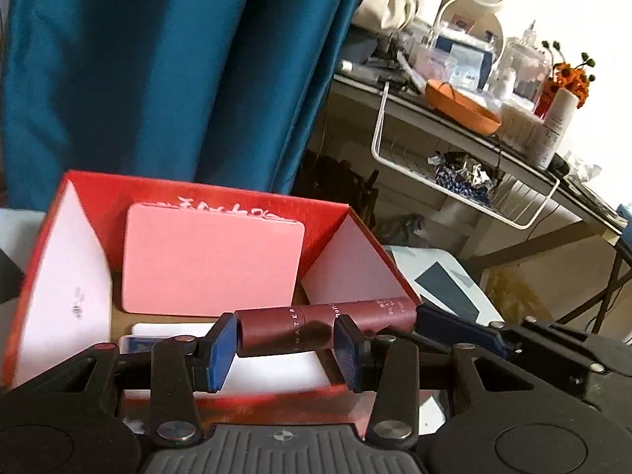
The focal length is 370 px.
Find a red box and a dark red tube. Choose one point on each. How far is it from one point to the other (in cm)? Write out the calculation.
Red box: pixel (45, 267), depth: about 21.1 cm
Dark red tube: pixel (325, 321), depth: about 15.8 cm
Offset in the image plane: about 18.1 cm
Depth offset = 21.1 - 15.8 = 5.3 cm
Distance = sqrt(offset in the image plane^2 + depth offset^2) = sqrt(18.1^2 + 5.3^2) = 18.9 cm
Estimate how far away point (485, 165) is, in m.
0.64
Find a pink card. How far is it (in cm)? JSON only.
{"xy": [212, 261], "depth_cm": 35.4}
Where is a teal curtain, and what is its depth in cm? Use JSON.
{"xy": [173, 41], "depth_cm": 31.0}
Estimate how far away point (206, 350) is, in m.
0.11
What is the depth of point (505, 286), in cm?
108.0
